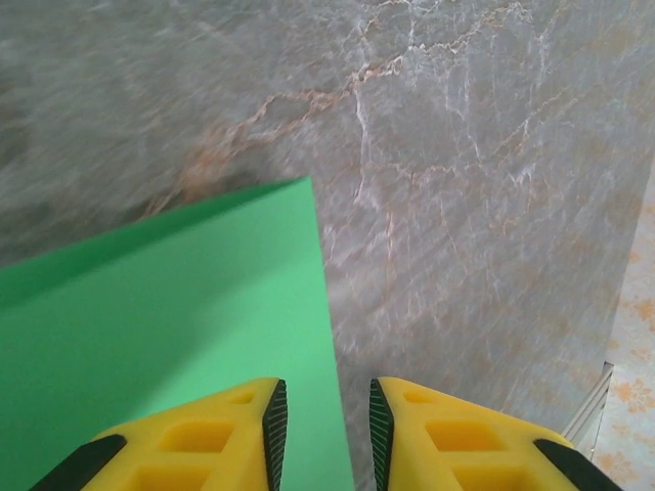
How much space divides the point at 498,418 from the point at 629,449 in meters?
0.772

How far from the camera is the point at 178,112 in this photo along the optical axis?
100 mm

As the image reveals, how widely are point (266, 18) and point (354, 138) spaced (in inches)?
1.91

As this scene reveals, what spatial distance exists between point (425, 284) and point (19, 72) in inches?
6.67

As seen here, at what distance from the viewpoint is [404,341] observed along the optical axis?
0.196 metres

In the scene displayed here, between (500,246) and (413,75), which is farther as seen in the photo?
(500,246)

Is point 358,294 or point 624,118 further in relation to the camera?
point 624,118

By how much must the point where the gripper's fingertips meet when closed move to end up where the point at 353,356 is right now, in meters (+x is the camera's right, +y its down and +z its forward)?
(0.012, 0.012, 0.078)

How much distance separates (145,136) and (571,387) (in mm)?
527

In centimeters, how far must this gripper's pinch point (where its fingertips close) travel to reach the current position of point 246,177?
6.4

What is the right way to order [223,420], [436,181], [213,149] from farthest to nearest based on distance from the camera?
1. [436,181]
2. [213,149]
3. [223,420]

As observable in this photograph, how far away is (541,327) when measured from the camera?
13.22 inches

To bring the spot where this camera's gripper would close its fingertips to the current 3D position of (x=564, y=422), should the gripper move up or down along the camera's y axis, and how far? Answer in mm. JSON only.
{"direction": "down", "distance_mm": 178}

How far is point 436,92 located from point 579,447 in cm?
63.7

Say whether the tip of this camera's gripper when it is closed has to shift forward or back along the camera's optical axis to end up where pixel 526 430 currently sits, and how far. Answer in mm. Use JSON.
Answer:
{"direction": "back", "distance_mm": 28}

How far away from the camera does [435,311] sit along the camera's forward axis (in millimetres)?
209

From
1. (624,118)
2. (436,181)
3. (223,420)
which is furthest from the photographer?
(624,118)

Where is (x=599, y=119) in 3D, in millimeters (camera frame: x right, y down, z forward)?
(215, -99, 310)

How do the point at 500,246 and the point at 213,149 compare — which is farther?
the point at 500,246

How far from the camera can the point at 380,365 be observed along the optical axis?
0.614 feet

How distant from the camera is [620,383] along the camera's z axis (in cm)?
61.3

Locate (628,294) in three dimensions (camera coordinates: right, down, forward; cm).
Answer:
(44.3, 6.9, 57.6)

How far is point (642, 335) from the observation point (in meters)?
0.576

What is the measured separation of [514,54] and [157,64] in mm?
182

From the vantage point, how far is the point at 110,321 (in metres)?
0.090

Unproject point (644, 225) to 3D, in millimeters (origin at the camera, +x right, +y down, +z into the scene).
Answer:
(439, -29, 544)

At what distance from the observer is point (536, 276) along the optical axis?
0.977 feet
